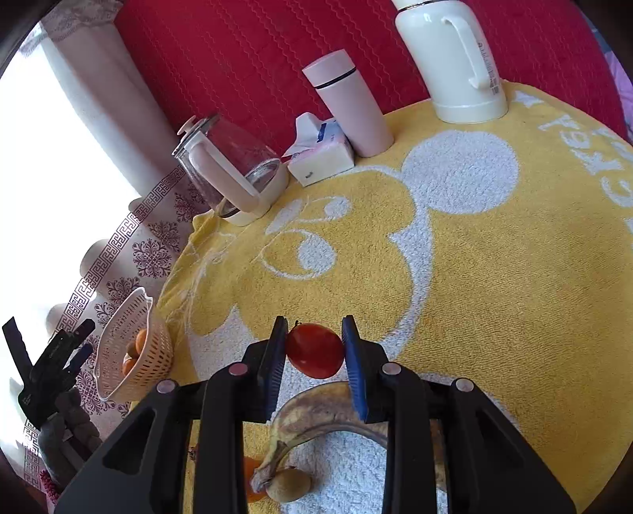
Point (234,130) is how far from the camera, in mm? 352 millimeters, roughly.
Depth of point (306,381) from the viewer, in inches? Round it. Point (306,381) sits about 7 inches away.
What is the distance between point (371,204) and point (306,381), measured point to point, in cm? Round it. 18 centimeters
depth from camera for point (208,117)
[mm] Its depth is about 316 millimeters.
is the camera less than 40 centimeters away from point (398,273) Yes
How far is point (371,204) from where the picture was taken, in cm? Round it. 24 centimeters, roughly.
